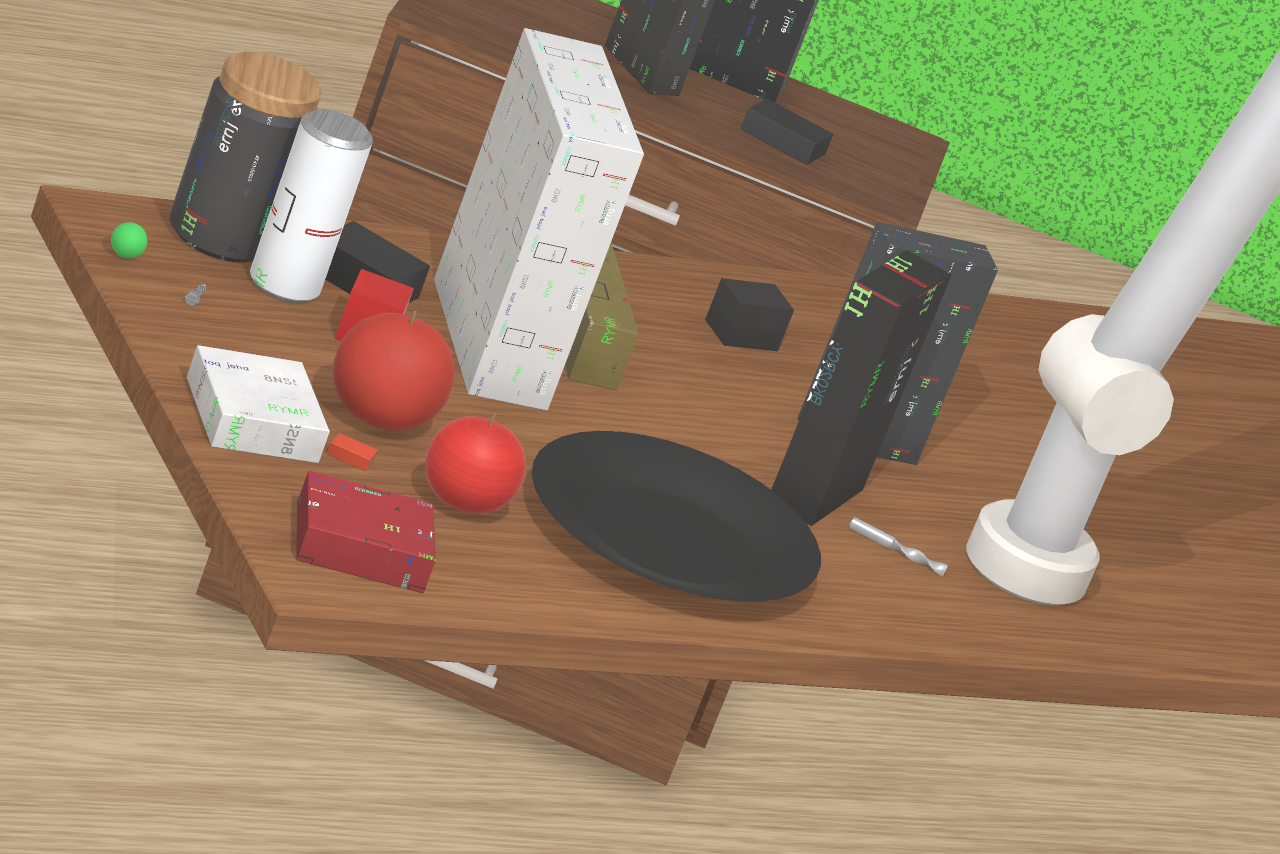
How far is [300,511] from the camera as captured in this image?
3260mm

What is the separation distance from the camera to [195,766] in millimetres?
4664

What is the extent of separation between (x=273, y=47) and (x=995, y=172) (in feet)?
3.191

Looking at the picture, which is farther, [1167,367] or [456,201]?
[456,201]

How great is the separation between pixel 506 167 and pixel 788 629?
1.349 ft

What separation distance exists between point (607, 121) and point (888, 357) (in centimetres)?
25.7

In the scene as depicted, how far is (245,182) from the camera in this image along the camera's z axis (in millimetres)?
3524

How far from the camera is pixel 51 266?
544.3 centimetres

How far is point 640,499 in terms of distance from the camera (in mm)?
3446

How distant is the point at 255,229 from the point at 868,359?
0.457 meters

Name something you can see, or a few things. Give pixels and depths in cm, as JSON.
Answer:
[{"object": "block", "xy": [749, 314], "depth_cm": 370.7}]

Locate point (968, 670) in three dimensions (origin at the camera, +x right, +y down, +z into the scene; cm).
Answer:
(22.7, 16.8, 341.4)

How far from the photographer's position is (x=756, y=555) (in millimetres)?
3429

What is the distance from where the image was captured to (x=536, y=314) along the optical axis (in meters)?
3.481

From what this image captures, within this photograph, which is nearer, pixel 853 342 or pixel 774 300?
pixel 853 342

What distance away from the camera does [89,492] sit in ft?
16.542

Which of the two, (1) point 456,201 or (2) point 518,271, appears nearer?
(2) point 518,271

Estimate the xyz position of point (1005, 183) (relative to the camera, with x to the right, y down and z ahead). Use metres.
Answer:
(0.476, -0.317, 6.437)
